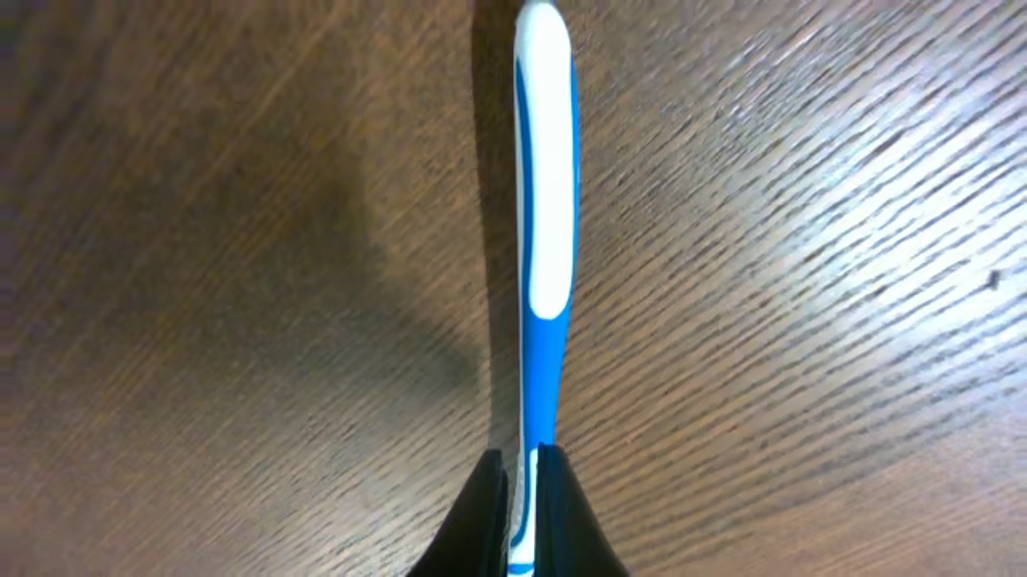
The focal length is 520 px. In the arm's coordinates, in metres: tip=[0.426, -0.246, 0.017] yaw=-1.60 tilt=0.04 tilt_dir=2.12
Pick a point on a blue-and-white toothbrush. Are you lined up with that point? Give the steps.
Blue-and-white toothbrush: at (543, 191)
Going straight down, the gripper lands at: (512, 399)
Error right in the image ~ 0.006 m
Error up in the image ~ 0.049 m
Image right, in the arm's axes = (cos(yaw), sin(yaw)) = (cos(-1.60), sin(-1.60)) = (-0.029, -1.000)
Image up, in the arm's axes = (-sin(yaw), cos(yaw)) = (1.000, -0.029)
Move = error right * image right + error up * image up = 0.006 * (-0.029, -1.000) + 0.049 * (1.000, -0.029) = (0.049, -0.007) m
Goal = tip + move = (0.426, -0.246) + (0.049, -0.007) = (0.475, -0.253) m
Length of the move = sqrt(0.049**2 + (-0.007)**2) = 0.049 m
Lined up (within 0.02 m)? 0.049 >= 0.02, so no
